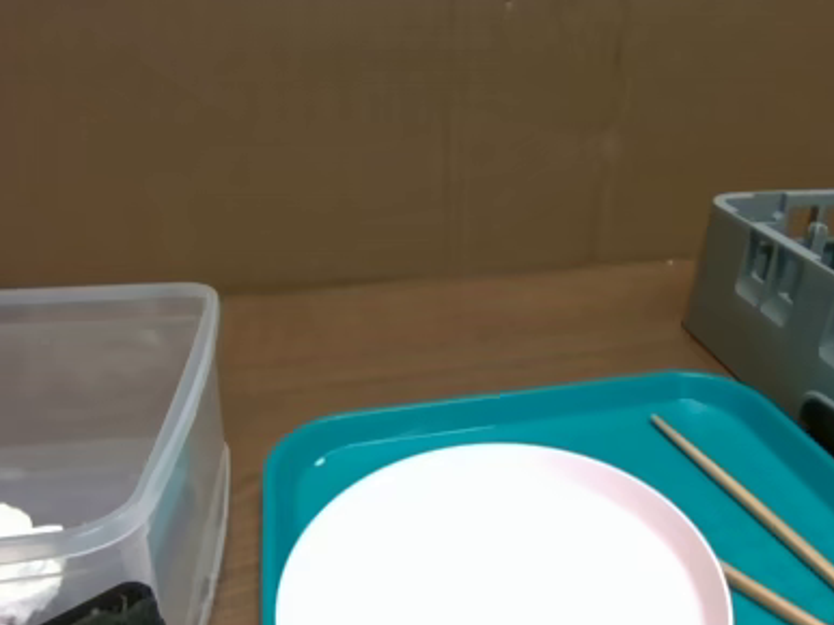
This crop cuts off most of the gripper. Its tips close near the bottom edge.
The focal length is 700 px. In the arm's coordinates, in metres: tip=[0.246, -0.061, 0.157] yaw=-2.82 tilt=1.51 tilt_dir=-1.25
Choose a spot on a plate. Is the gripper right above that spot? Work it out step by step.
Plate: at (507, 621)
Going straight down, the gripper lands: below the image
Error right in the image ≈ 0.011 m
Error up in the image ≈ 0.141 m
Image right, in the arm's axes = (cos(yaw), sin(yaw)) = (cos(-2.82), sin(-2.82)) = (-0.949, -0.316)
Image up, in the arm's axes = (-sin(yaw), cos(yaw)) = (0.316, -0.949)
Move = error right · image right + error up · image up = 0.011 · (-0.949, -0.316) + 0.141 · (0.316, -0.949) = (0.034, -0.137) m
Target = tip + move = (0.246, -0.061) + (0.034, -0.137) = (0.280, -0.198) m
Distance to move = √(0.034² + (-0.137)²) = 0.141 m
Lined up (within 0.02 m)? 0.141 ≥ 0.02, so no
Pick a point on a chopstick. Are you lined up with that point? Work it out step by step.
Chopstick: at (794, 542)
Going straight down, the gripper lands: below the image
Error right in the image ≈ 0.152 m
Error up in the image ≈ 0.193 m
Image right, in the arm's axes = (cos(yaw), sin(yaw)) = (cos(-2.82), sin(-2.82)) = (-0.949, -0.316)
Image up, in the arm's axes = (-sin(yaw), cos(yaw)) = (0.316, -0.949)
Move = error right · image right + error up · image up = 0.152 · (-0.949, -0.316) + 0.193 · (0.316, -0.949) = (-0.083, -0.231) m
Target = tip + move = (0.246, -0.061) + (-0.083, -0.231) = (0.163, -0.292) m
Distance to move = √((-0.083)² + (-0.231)²) = 0.245 m
Lined up (within 0.02 m)? 0.245 ≥ 0.02, so no
